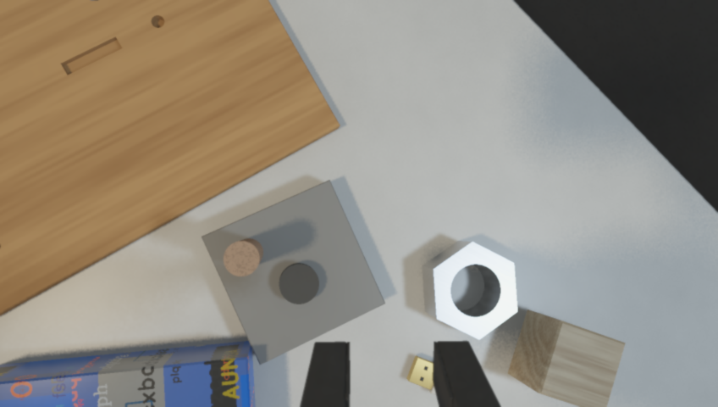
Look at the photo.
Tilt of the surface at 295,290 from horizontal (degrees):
0
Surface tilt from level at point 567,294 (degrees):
0
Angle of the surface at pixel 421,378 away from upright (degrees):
90
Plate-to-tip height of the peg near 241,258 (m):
0.04
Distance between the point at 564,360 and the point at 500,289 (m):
0.04
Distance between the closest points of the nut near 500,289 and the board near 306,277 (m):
0.02
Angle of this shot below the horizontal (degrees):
81
